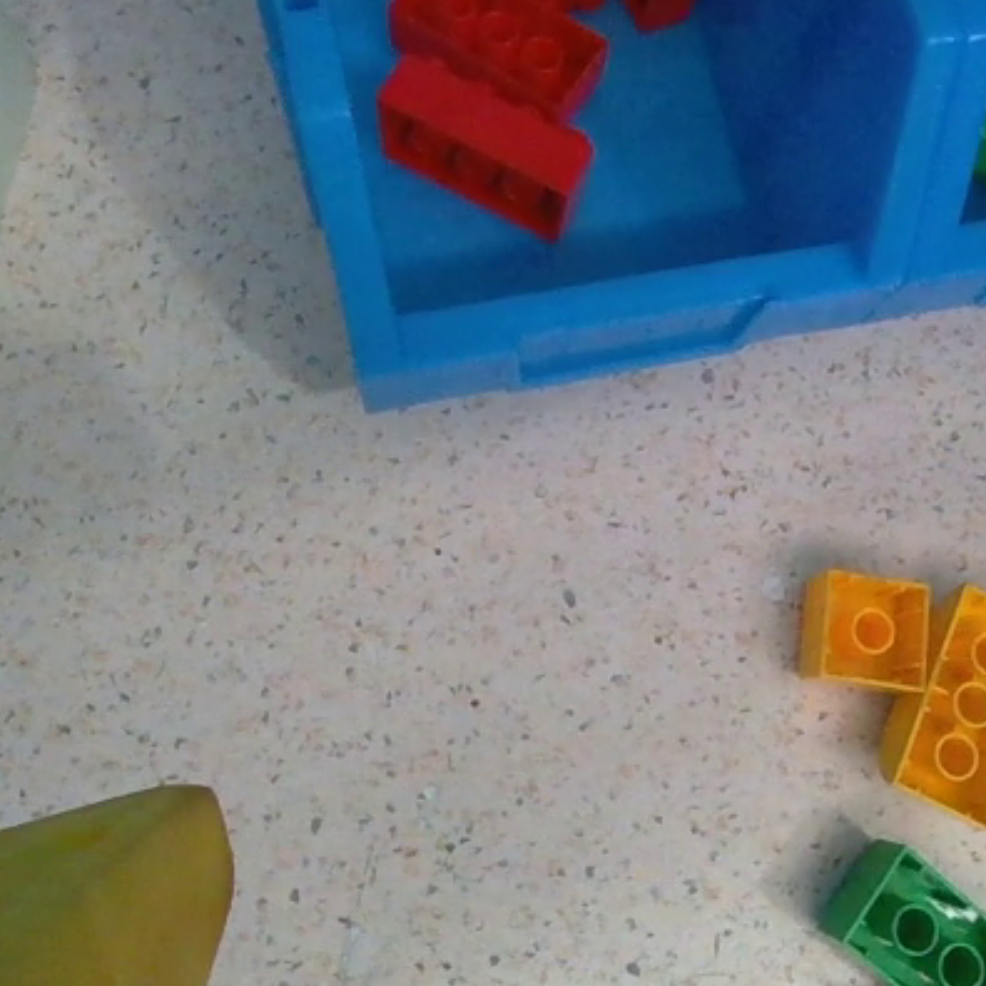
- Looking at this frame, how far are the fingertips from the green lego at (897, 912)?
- 204 mm
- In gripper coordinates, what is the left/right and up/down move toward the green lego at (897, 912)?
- right 79 mm, down 149 mm
